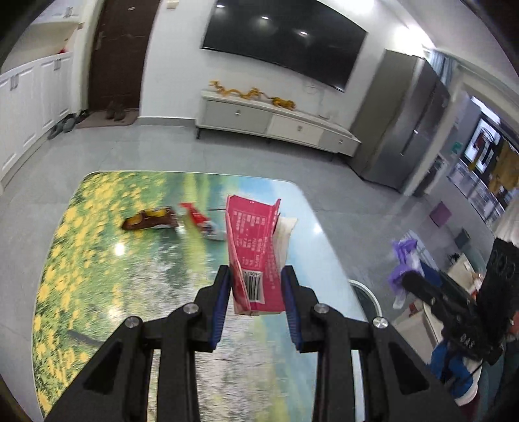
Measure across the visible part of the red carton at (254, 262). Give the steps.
Physical size ≈ 6.8 cm
Opposite edges: (252, 200), (256, 313)
Size in the image = √((256 - 252)² + (313 - 200)²) = 113 px
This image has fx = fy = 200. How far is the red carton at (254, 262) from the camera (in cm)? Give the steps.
Distance = focal length · physical size / size in the image = 200 · 6.8 / 113 = 12.0 cm
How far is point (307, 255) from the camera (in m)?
0.386
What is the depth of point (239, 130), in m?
1.699
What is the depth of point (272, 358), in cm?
23.0
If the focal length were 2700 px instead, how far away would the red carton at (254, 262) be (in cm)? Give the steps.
Distance = focal length · physical size / size in the image = 2700 · 6.8 / 113 = 162.5 cm
